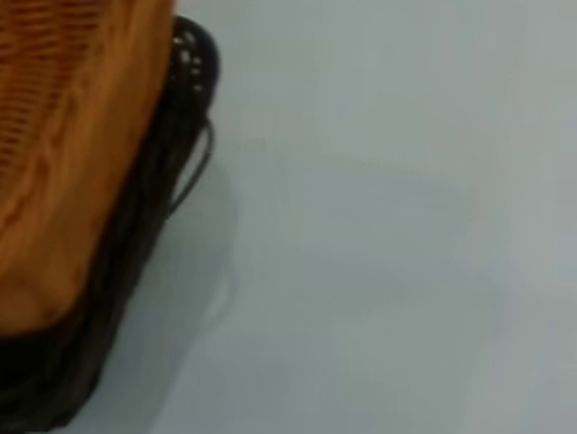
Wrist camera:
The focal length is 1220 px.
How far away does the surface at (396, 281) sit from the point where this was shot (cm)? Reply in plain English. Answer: About 56.3 cm from the camera.
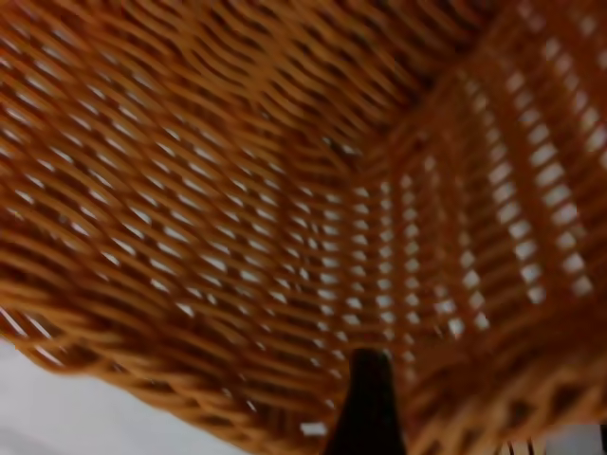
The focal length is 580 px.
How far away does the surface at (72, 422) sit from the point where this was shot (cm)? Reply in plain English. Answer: About 42.7 cm from the camera.
